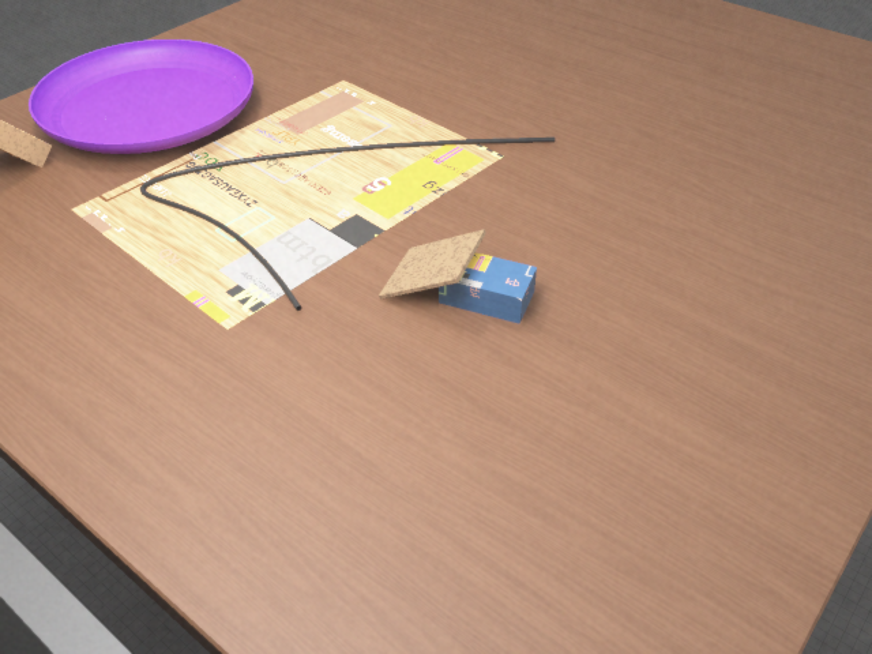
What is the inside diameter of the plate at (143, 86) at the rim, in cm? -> 25
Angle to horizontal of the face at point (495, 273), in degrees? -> 0
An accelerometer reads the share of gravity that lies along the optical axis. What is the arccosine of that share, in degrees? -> 46
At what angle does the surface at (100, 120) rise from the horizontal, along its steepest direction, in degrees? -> 0
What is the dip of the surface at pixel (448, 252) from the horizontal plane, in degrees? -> 30
